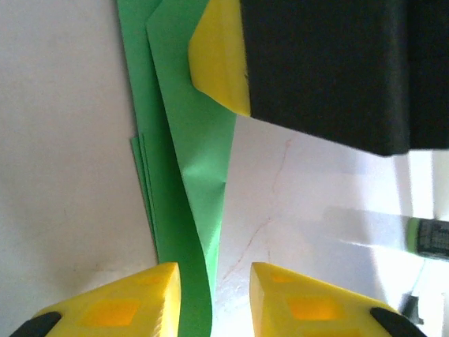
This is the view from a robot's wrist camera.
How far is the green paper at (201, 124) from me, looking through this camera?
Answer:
The camera sees the green paper at (201, 124) at a depth of 0.122 meters.
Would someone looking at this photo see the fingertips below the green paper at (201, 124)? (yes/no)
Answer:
Yes.
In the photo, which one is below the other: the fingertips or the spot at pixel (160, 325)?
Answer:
The spot at pixel (160, 325) appears below the fingertips in the photo.
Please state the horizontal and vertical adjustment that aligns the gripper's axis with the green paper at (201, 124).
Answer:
To line the gripper up with the green paper at (201, 124) in its own frame, it should move 0.005 meters left and 0.033 meters up.
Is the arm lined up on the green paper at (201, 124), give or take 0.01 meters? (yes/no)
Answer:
No.
